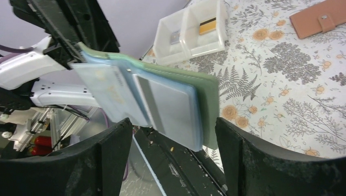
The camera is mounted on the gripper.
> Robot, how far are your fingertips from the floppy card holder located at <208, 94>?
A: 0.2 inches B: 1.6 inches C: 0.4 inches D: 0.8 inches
B: 1.6 inches
